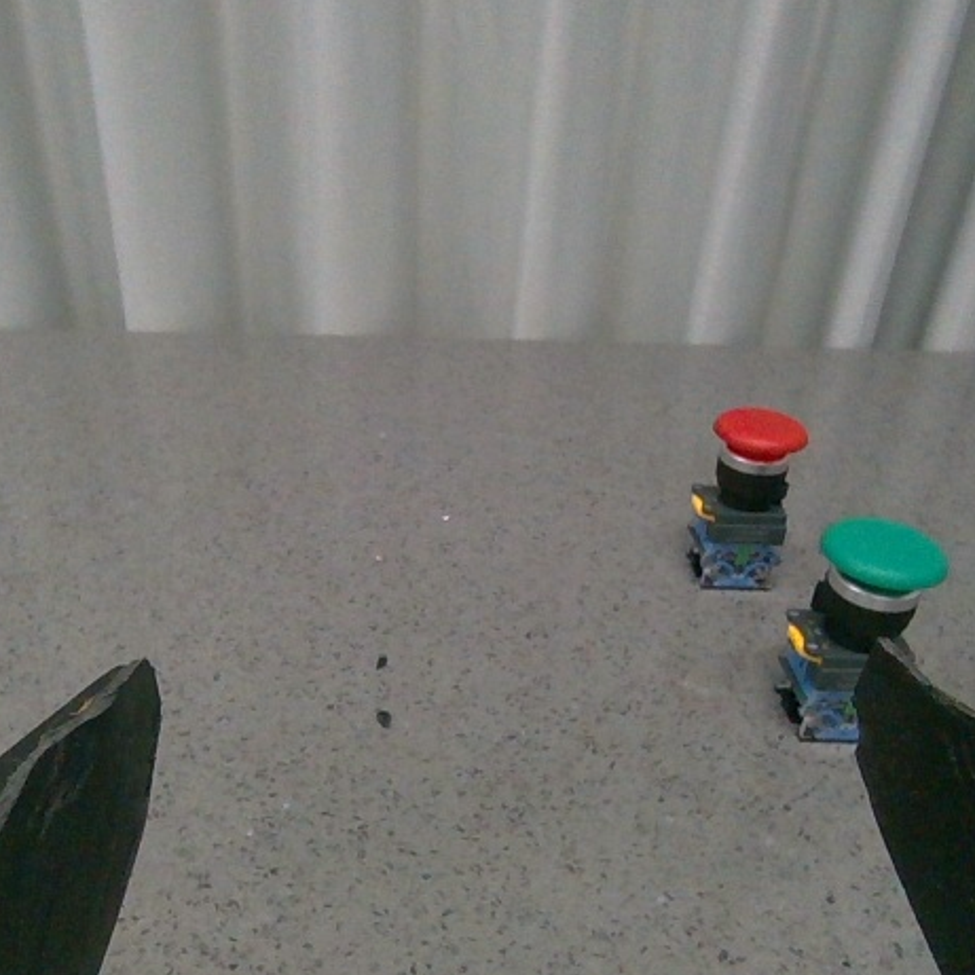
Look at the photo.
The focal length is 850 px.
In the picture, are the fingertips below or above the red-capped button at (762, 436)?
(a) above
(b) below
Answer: (b) below
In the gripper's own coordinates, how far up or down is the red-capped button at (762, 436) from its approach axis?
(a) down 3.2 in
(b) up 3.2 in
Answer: (a) down 3.2 in
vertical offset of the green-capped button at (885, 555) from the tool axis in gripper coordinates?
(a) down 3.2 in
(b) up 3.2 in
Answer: (a) down 3.2 in
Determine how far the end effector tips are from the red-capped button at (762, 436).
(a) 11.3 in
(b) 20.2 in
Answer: (a) 11.3 in
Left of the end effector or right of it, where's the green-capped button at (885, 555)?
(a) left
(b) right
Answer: (b) right
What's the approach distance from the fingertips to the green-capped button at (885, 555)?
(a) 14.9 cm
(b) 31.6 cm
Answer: (a) 14.9 cm
